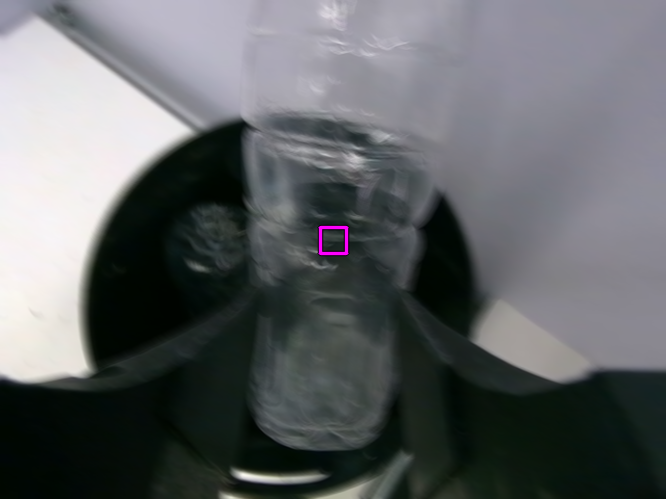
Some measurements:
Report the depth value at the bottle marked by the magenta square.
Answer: Maybe 0.14 meters.
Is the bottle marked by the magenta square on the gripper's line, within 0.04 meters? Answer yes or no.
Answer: Yes
